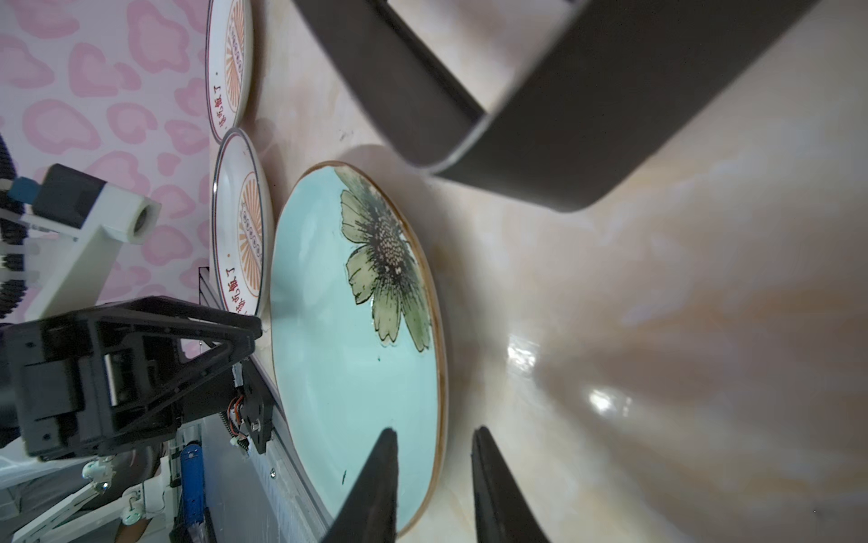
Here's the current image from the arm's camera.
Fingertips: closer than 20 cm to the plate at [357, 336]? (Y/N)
Y
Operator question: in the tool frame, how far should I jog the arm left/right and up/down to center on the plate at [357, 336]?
4.7 cm to the left / 2.9 cm down
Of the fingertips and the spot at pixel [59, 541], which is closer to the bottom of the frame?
the spot at pixel [59, 541]
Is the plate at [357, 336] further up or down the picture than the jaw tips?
up
